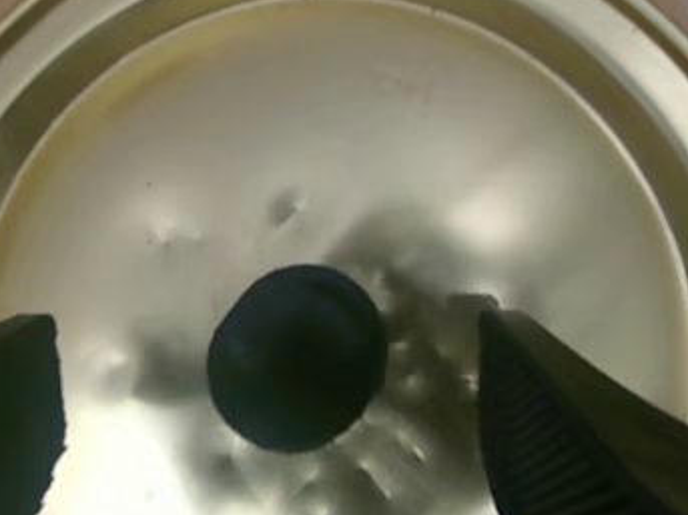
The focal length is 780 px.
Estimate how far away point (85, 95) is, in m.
0.152
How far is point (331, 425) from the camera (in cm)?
11.0
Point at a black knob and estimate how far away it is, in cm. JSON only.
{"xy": [297, 357], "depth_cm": 10.8}
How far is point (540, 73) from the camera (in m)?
0.146
